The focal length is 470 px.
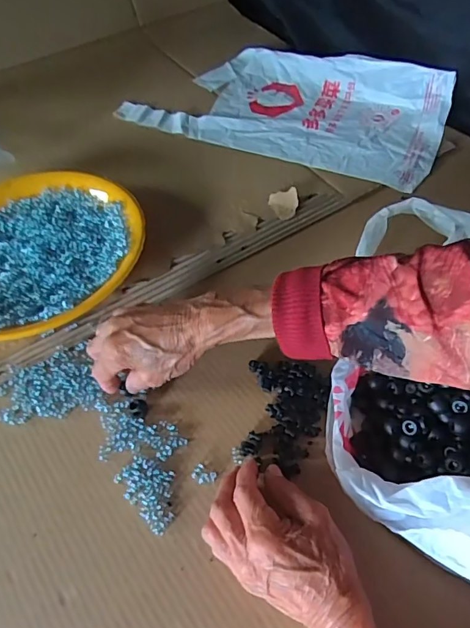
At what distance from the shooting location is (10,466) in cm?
42.0

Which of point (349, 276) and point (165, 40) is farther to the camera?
point (165, 40)

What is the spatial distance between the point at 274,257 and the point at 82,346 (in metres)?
0.234

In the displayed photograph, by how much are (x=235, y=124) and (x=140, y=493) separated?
21.03 inches

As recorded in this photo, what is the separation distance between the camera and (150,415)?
0.434 m

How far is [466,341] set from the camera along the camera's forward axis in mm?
315

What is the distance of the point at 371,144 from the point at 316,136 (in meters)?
0.078

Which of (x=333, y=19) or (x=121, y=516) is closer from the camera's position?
(x=121, y=516)

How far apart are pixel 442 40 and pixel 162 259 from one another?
1.591ft

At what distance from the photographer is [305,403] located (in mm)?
419

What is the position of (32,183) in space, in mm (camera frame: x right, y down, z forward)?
(-242, -157, 595)

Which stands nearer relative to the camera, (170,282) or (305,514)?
(305,514)

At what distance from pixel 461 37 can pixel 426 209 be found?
31.9 cm

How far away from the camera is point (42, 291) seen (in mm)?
501

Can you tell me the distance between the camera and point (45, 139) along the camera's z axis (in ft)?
2.343

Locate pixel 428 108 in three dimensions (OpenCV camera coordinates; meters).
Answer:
(0.281, -0.296, 0.663)

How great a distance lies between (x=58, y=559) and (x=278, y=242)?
0.382m

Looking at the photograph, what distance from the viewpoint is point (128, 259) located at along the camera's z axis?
0.495 m

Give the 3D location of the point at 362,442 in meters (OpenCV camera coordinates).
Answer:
(0.110, 0.110, 0.388)

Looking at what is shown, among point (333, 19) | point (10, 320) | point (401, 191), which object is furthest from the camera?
point (333, 19)

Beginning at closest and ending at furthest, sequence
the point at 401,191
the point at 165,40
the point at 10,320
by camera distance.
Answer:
the point at 10,320 → the point at 401,191 → the point at 165,40

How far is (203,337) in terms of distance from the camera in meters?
0.373

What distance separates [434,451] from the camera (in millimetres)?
359
